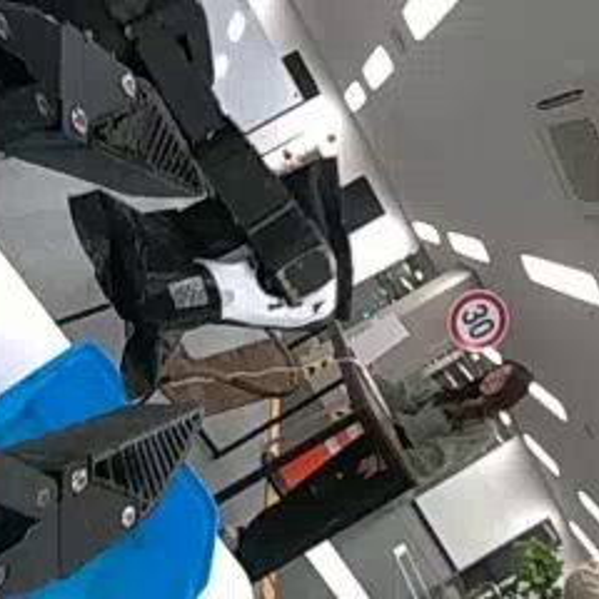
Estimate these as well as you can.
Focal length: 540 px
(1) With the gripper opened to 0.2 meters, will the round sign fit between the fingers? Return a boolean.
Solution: False
